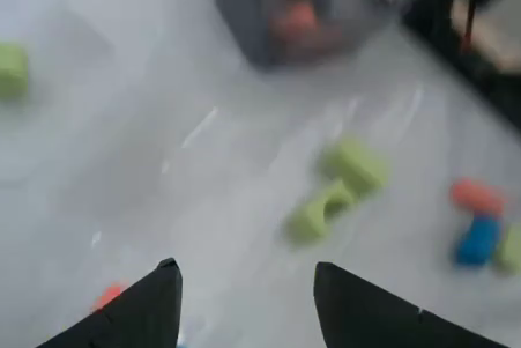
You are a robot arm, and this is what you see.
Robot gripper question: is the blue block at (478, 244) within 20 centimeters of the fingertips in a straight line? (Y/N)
N
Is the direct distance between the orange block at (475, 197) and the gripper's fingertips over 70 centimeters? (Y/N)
N
